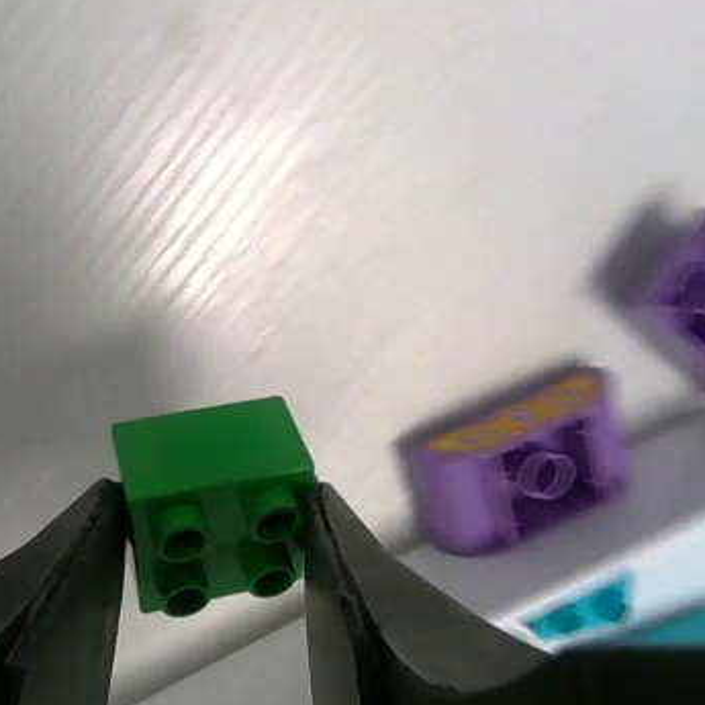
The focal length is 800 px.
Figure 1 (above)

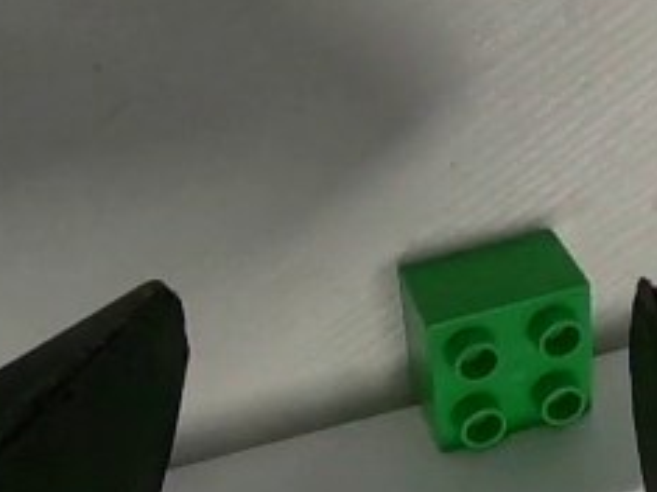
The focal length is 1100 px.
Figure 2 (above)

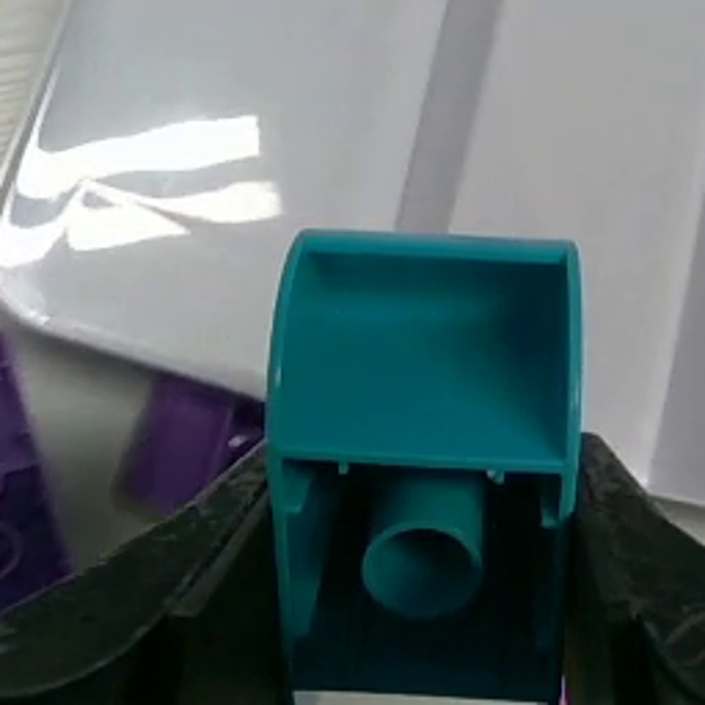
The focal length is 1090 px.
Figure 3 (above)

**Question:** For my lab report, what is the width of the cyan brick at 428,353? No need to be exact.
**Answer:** Around 33 millimetres, I'd say.

